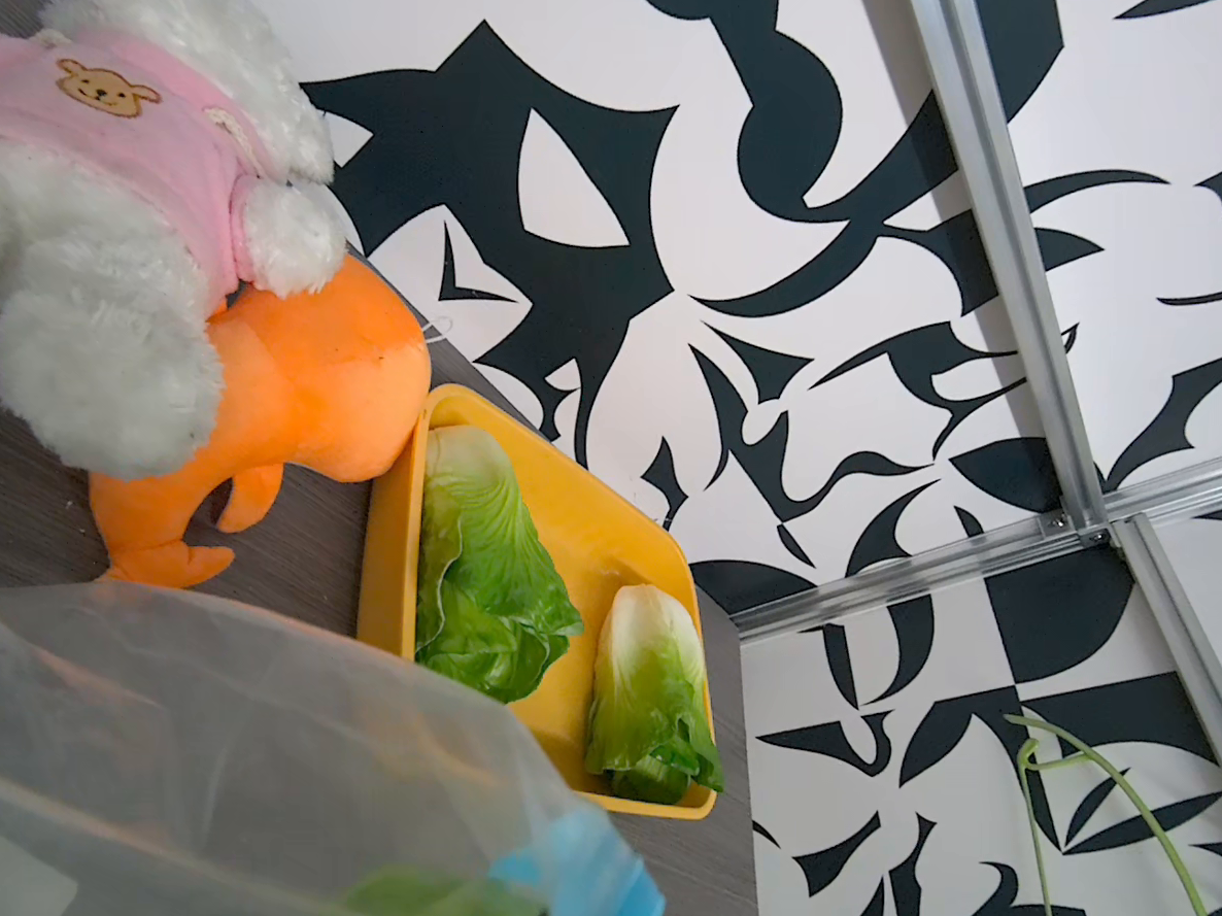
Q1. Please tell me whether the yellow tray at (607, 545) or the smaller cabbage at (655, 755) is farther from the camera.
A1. The yellow tray

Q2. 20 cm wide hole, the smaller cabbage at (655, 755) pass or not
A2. Yes

